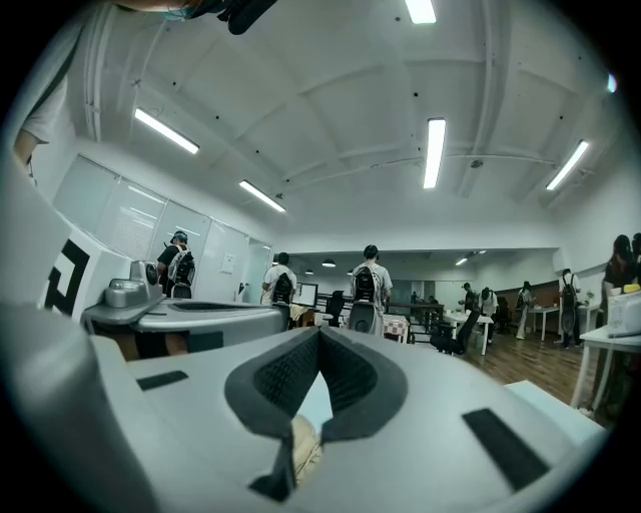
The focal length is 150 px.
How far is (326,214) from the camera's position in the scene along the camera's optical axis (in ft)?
13.367

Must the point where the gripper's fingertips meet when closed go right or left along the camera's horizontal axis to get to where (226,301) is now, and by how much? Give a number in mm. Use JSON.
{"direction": "left", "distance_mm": 2200}

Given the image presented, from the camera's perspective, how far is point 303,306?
2859mm

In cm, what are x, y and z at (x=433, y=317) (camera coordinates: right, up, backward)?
(311.3, -172.1, -340.3)

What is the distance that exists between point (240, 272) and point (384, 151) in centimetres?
415.0

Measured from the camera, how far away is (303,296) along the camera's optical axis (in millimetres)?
2816

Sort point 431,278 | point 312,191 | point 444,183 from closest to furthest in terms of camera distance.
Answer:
point 444,183
point 312,191
point 431,278

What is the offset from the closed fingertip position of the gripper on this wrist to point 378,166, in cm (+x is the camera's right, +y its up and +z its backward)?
(84.0, 130.8, -179.8)

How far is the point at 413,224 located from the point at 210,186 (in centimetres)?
472.2

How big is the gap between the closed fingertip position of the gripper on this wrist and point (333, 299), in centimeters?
291.1

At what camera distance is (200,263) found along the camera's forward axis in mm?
2725

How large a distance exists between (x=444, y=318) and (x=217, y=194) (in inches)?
222.32

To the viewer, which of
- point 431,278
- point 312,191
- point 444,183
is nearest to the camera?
point 444,183

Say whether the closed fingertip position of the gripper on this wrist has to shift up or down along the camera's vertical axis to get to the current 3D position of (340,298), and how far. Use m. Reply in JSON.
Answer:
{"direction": "down", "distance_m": 0.780}

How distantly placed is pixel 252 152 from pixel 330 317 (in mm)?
3598

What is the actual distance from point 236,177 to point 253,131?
140.4cm

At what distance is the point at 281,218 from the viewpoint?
15.902ft

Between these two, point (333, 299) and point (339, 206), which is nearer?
point (333, 299)

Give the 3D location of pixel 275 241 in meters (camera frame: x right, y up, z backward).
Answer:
(-1.399, 0.401, -4.695)

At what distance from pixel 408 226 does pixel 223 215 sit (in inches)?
168.62

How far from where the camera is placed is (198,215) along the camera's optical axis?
106.11 inches

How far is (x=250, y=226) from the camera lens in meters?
3.937

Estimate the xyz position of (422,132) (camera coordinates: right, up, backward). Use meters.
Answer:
(1.631, 1.943, -1.738)

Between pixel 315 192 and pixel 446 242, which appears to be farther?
pixel 315 192

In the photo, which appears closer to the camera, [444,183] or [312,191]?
[444,183]

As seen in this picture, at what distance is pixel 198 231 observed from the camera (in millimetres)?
2699

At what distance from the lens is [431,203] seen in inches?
112.84
